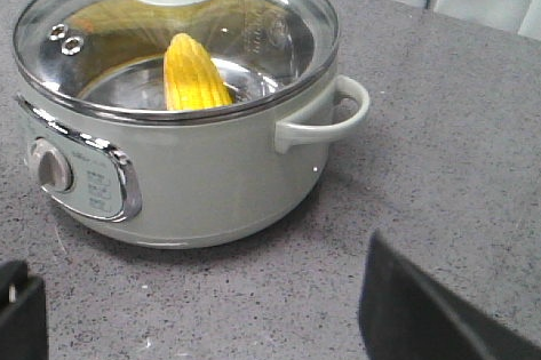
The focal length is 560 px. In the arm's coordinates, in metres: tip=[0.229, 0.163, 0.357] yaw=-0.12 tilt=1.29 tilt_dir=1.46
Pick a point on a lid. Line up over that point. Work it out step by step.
Lid: pixel (289, 21)
Where the gripper would land: below the picture
Error right in the picture ≈ 0.073 m
Error up in the picture ≈ 0.347 m
Picture right, in the arm's axes = (cos(yaw), sin(yaw)) = (cos(-0.12), sin(-0.12)) = (0.993, -0.120)
Picture up, in the arm's axes = (-sin(yaw), cos(yaw)) = (0.120, 0.993)
Move = error right × picture right + error up × picture up = 0.073 × (0.993, -0.120) + 0.347 × (0.120, 0.993) = (0.114, 0.336) m
New position = tip + move = (0.229, 0.163) + (0.114, 0.336) = (0.343, 0.499) m
Distance to move = √(0.114² + 0.336²) = 0.355 m
Lined up before the move (within 0.02 m)? 0.355 ≥ 0.02, so no
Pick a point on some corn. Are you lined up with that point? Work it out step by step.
Corn: pixel (193, 81)
Where the gripper would land: below the picture
Error right in the picture ≈ -0.006 m
Error up in the picture ≈ 0.303 m
Picture right, in the arm's axes = (cos(yaw), sin(yaw)) = (cos(-0.12), sin(-0.12)) = (0.993, -0.120)
Picture up, in the arm's axes = (-sin(yaw), cos(yaw)) = (0.120, 0.993)
Move = error right × picture right + error up × picture up = -0.006 × (0.993, -0.120) + 0.303 × (0.120, 0.993) = (0.030, 0.302) m
New position = tip + move = (0.229, 0.163) + (0.030, 0.302) = (0.259, 0.465) m
Distance to move = √(0.030² + 0.302²) = 0.303 m
Lined up (within 0.02 m)? 0.303 ≥ 0.02, so no
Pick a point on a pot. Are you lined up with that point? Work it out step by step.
Pot: pixel (150, 175)
Where the gripper would land: below the picture
Error right in the picture ≈ -0.035 m
Error up in the picture ≈ 0.196 m
Picture right, in the arm's axes = (cos(yaw), sin(yaw)) = (cos(-0.12), sin(-0.12)) = (0.993, -0.120)
Picture up, in the arm's axes = (-sin(yaw), cos(yaw)) = (0.120, 0.993)
Move = error right × picture right + error up × picture up = -0.035 × (0.993, -0.120) + 0.196 × (0.120, 0.993) = (-0.011, 0.199) m
New position = tip + move = (0.229, 0.163) + (-0.011, 0.199) = (0.218, 0.362) m
Distance to move = √((-0.011)² + 0.199²) = 0.199 m
Lined up (within 0.02 m)? 0.199 ≥ 0.02, so no
